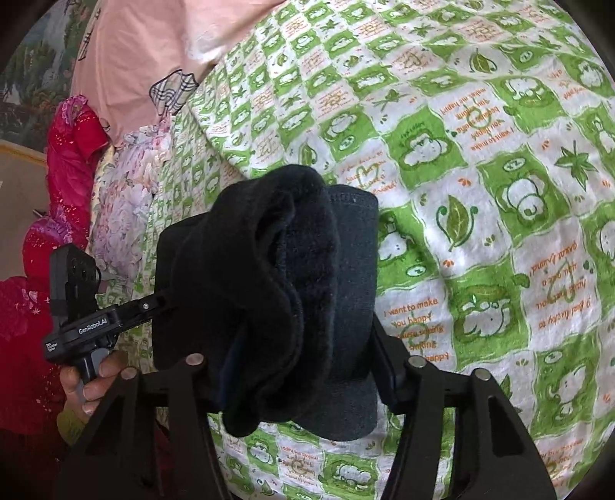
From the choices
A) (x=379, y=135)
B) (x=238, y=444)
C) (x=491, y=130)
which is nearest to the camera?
(x=491, y=130)

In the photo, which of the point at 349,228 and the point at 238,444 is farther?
the point at 238,444

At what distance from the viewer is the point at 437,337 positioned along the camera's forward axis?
97 mm

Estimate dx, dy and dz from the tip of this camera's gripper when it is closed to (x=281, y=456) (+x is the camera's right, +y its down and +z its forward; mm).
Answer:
(-19, 116, 0)

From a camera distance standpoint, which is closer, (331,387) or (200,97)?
(331,387)

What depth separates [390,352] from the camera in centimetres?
8.2

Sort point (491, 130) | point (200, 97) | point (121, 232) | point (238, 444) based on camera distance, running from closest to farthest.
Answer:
point (491, 130) < point (238, 444) < point (200, 97) < point (121, 232)

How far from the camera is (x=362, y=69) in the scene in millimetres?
160

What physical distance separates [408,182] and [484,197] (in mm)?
45

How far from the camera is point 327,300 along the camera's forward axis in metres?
0.088

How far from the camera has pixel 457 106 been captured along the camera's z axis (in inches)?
3.78

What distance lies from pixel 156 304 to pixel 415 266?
0.206 m

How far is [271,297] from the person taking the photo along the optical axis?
85 millimetres

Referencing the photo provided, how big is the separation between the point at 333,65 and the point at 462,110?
158 millimetres

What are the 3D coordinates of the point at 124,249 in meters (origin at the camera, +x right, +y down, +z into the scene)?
(-0.417, -0.010, 0.429)

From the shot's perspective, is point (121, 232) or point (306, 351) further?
point (121, 232)

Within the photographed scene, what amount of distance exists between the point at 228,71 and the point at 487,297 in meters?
0.452

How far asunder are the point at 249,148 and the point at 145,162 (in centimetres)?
40.1

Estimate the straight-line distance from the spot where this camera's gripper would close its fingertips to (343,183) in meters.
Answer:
0.088

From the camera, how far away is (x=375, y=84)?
5.77 inches

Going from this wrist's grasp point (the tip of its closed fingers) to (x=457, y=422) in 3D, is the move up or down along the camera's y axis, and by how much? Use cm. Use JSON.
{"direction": "down", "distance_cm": 2.3}

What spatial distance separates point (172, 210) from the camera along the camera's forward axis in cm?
37.1

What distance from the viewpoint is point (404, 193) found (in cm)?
12.2

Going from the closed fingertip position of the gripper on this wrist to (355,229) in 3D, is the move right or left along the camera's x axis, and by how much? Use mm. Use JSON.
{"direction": "right", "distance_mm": 20}

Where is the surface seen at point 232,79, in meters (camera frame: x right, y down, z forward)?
(-0.117, -0.278, 0.289)

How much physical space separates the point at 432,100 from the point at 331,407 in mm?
175

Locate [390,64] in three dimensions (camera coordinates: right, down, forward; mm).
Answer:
(71, -160, 142)
